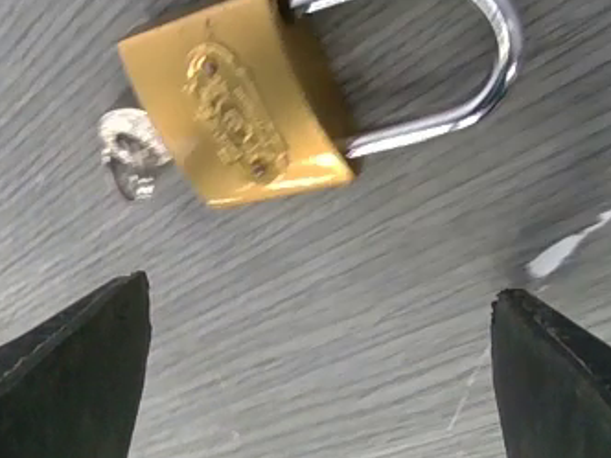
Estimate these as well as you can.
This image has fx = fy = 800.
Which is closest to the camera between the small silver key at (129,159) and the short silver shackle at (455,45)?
short silver shackle
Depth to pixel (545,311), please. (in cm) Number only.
12.6
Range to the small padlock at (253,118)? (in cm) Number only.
13.4
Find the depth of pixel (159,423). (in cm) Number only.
22.2
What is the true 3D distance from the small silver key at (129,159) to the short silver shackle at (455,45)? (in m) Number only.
0.073
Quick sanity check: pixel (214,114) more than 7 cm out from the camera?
Yes
